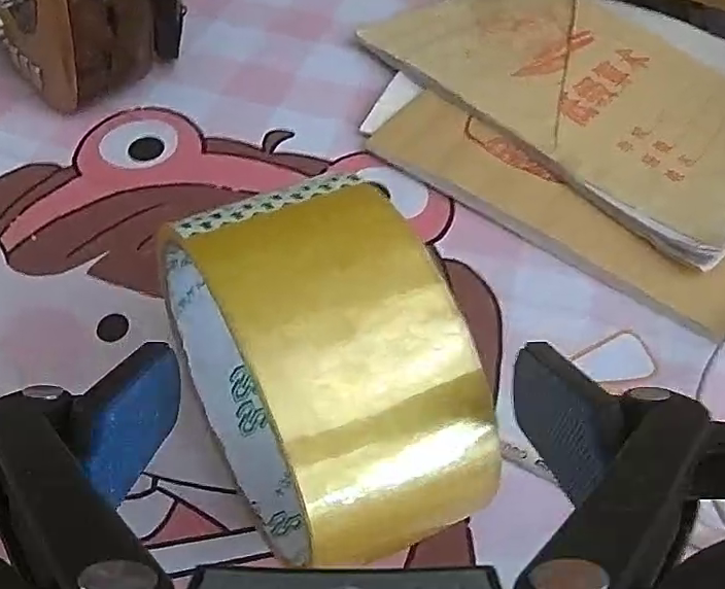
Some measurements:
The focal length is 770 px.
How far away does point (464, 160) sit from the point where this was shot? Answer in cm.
28.7 centimetres
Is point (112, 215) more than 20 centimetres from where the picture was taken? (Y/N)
Y
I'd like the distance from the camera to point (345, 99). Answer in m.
0.313 metres
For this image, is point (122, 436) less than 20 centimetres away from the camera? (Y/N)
Y
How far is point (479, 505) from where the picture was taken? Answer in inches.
6.4 inches
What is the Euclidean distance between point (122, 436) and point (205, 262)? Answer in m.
0.049 metres
